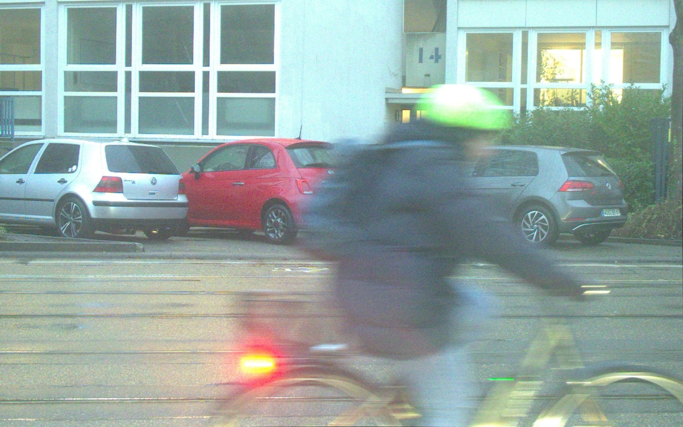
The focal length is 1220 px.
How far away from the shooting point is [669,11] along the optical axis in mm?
28966

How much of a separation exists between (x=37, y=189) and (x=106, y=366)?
969 centimetres

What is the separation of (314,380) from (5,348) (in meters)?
4.91

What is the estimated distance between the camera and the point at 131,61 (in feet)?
85.3

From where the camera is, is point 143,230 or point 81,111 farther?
point 81,111

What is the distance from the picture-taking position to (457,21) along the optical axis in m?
35.5

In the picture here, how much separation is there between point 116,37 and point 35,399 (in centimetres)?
2243

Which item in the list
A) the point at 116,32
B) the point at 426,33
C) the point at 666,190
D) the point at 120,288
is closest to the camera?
the point at 120,288

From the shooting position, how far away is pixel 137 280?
12.2 m

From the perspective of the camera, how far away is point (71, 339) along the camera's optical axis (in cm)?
864

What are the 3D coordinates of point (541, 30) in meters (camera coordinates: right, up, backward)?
(4.99, 4.38, -30.09)

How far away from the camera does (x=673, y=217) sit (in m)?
18.9

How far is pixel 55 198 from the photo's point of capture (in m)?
16.9

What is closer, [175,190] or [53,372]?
[53,372]

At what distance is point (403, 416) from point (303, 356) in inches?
16.4

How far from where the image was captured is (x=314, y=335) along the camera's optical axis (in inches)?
153

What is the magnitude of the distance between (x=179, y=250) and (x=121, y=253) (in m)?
1.01

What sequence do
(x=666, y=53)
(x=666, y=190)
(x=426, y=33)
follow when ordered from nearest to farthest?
(x=666, y=190) → (x=666, y=53) → (x=426, y=33)

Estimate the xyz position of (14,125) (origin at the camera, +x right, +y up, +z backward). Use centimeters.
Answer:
(-676, 173, -2540)

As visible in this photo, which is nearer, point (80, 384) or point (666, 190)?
point (80, 384)

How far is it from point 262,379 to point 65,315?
6.17 metres

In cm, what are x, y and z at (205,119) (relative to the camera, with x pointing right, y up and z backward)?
(-279, 186, -2550)

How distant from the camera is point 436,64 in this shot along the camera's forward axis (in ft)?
104
